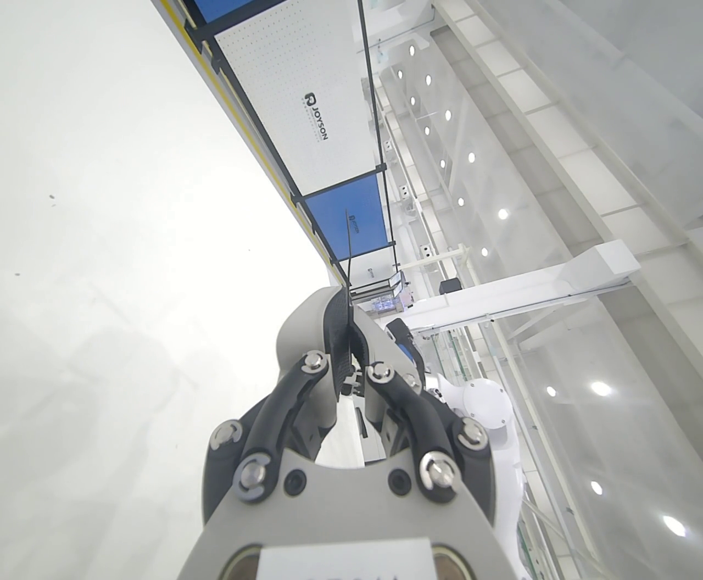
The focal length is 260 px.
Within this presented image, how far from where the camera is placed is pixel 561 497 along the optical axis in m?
3.98

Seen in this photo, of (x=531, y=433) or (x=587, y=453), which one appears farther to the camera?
(x=531, y=433)

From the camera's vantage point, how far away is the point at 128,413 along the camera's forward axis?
0.460ft

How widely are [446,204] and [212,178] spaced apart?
271.22 inches

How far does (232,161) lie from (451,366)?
5.94m

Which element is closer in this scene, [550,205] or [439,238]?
[550,205]

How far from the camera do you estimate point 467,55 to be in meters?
5.07

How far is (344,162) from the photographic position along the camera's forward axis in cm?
242.9

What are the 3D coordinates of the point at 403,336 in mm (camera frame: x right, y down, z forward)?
(99, 54, 430)

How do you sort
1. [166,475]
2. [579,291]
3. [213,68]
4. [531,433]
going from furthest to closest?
[531,433] → [579,291] → [213,68] → [166,475]

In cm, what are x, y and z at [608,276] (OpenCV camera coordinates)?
(315.3, -35.7, 291.8)

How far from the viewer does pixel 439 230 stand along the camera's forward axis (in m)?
6.15

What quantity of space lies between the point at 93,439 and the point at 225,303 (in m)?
0.15

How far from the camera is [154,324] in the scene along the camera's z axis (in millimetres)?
172

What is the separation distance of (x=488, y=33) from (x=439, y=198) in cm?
308.8

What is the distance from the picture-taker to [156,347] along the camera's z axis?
0.554 ft

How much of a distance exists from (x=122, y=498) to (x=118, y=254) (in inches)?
5.58

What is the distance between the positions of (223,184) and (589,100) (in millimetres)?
5570

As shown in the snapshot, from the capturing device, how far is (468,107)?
16.924 feet

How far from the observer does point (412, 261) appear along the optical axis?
19.388 ft

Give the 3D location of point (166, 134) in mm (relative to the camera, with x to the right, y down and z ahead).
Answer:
(-169, -161, 229)

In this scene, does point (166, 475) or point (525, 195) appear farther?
point (525, 195)

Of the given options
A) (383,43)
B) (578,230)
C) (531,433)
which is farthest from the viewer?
(383,43)
